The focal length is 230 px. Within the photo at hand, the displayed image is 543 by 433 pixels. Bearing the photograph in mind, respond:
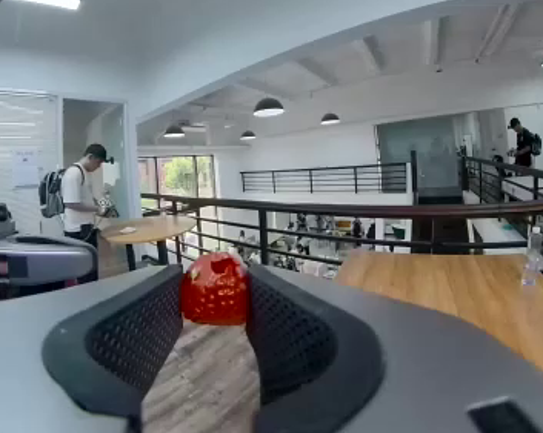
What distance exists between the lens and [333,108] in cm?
447.2

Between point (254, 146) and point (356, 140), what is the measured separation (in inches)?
95.32

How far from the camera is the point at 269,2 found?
3.307 ft

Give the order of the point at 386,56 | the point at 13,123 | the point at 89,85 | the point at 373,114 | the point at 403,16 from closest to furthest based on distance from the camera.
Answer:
the point at 403,16 < the point at 13,123 < the point at 89,85 < the point at 386,56 < the point at 373,114

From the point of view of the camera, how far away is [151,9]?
56.47 inches

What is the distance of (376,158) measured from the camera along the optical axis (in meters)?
4.51

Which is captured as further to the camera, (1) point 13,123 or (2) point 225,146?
(2) point 225,146

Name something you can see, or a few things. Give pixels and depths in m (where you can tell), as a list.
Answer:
- black railing (369,212): 1.178 m
- red strawberry (217,289): 0.111 m
- table (494,300)

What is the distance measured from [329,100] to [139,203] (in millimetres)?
4116

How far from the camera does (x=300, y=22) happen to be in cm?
95.9

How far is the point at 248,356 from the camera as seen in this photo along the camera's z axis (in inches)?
51.26

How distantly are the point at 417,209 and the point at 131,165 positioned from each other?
230.0cm

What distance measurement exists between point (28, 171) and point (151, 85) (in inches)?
55.16

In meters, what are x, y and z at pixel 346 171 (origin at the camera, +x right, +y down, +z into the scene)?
(1.590, -0.895, 4.880)

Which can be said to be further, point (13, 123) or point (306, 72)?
point (306, 72)

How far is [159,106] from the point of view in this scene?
1.74 meters

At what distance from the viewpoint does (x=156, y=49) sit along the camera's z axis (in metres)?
1.63

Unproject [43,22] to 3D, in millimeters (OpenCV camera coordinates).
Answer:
(-2046, -1716, 997)
